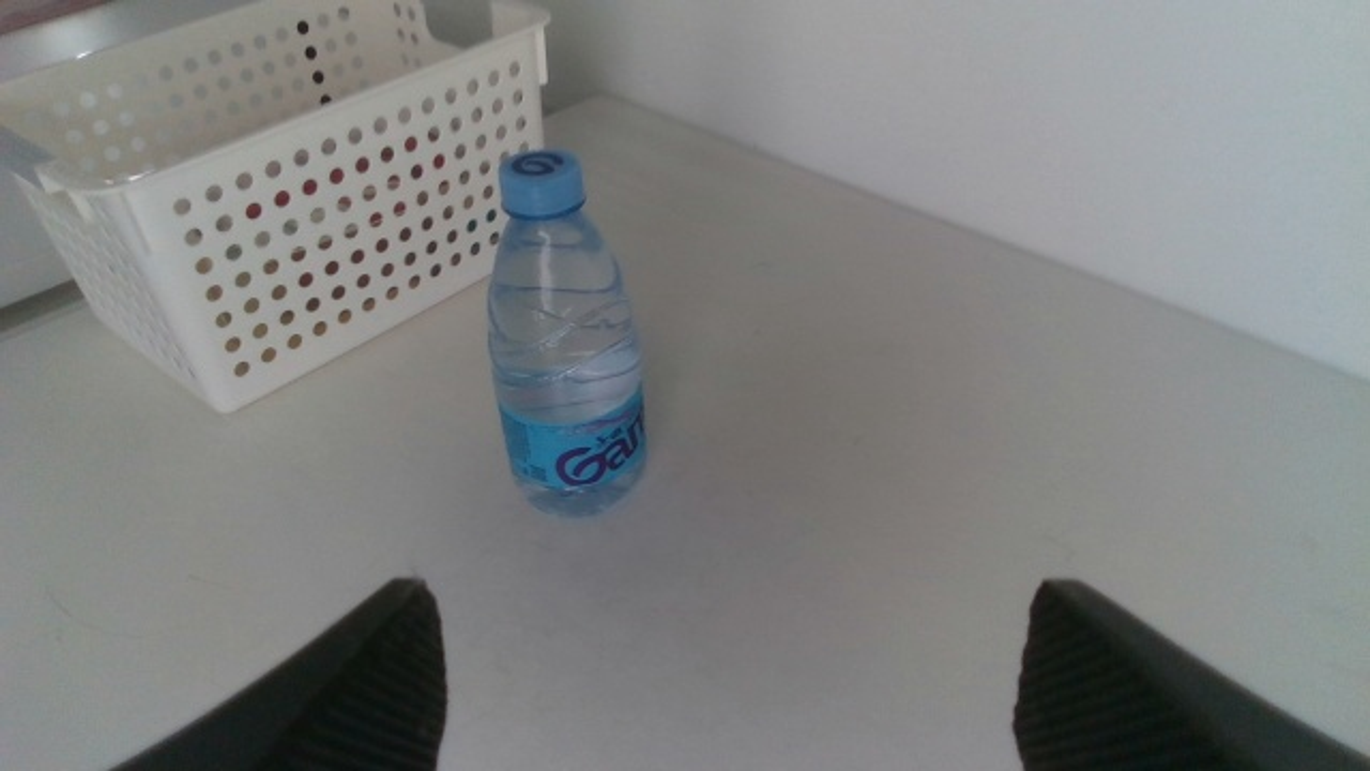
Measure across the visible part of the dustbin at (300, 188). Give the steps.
True size: about 26.8 cm
Edge pixels: (64, 260), (540, 117)
Apparent size = sqrt((540 - 64)^2 + (260 - 117)^2) = 497 px
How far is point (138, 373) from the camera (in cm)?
55.4
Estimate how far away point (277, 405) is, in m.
0.525
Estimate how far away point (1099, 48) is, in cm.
51.5
